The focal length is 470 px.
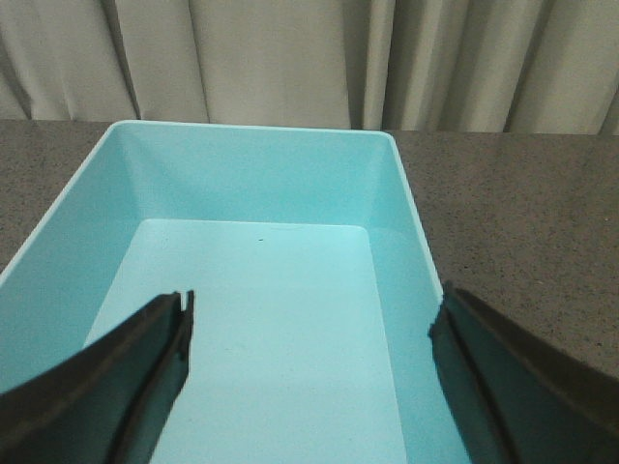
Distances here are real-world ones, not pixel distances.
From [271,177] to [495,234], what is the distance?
22.7 centimetres

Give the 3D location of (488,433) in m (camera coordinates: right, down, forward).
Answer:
(0.032, 0.040, 0.086)

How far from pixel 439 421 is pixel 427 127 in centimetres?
49.9

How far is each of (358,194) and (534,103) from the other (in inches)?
14.21

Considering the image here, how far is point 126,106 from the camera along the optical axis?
23.77 inches

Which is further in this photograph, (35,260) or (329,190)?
(329,190)

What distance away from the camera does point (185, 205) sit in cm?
44.8

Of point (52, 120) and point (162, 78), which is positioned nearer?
point (162, 78)

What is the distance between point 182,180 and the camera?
431 millimetres

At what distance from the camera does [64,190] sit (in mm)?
317

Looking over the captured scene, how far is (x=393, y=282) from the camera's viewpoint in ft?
1.153

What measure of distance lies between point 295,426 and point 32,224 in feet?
1.025

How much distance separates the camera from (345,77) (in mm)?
597

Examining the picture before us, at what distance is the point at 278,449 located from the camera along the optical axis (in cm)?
28.7

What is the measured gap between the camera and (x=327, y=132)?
408 mm

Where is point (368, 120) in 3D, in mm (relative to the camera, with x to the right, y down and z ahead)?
(78, -121, 634)

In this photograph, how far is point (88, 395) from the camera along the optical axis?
0.229 ft

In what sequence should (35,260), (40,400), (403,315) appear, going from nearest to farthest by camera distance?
(40,400), (35,260), (403,315)

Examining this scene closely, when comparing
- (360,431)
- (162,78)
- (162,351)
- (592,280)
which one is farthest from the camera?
(162,78)

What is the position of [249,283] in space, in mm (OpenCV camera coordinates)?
(-51, 61, 395)

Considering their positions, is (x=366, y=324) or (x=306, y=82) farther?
(x=306, y=82)

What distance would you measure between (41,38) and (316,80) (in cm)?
32.5

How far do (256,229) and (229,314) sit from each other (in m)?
0.105
